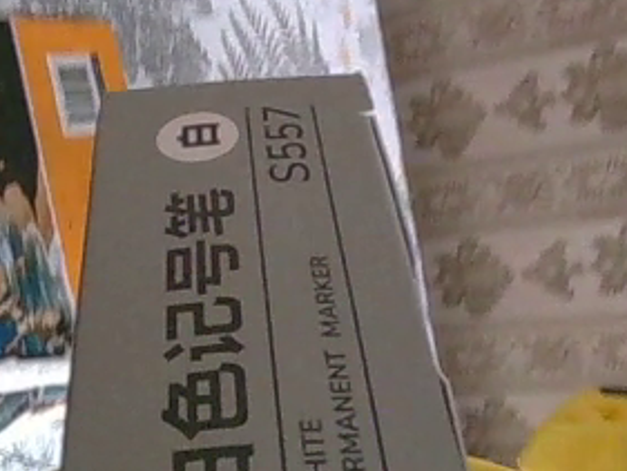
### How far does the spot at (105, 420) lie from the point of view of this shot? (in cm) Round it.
7 cm

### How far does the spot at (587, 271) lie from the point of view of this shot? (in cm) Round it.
72 cm

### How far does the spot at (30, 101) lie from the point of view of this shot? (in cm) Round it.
34 cm

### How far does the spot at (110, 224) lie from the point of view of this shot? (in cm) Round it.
9 cm

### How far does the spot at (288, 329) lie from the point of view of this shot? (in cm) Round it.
8 cm

